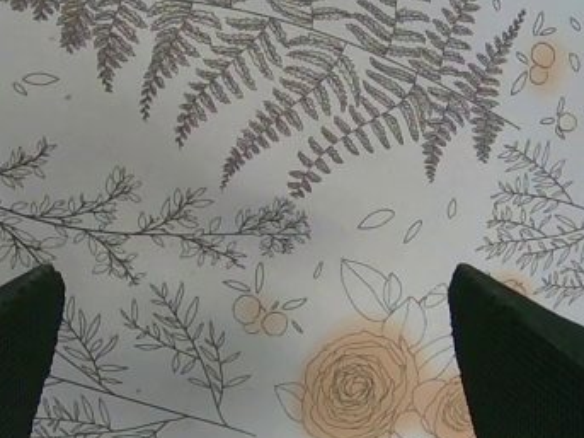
Input: Compute the depth of the spot at column 470, row 19 in camera coordinates.
Output: approx. 8.2 in
Input: Identify whichever of the spot at column 528, row 411 and the spot at column 274, row 174 lies farther from the camera.
Output: the spot at column 274, row 174
Input: Say the depth of the spot at column 297, row 368.
Output: approx. 8.6 in
Input: So how far away from us is the spot at column 491, row 149 in this picture?
Output: approx. 8.6 in
Input: How far does the spot at column 179, row 101 lie from the point of view of this shot?
Output: approx. 7.5 in
Input: Tell me the distance between the camera and the spot at column 155, row 425.
Output: approx. 8.3 in
Input: Compute the norm of the vector from the spot at column 528, row 411 to the spot at column 491, row 149.
Output: approx. 5.0 in
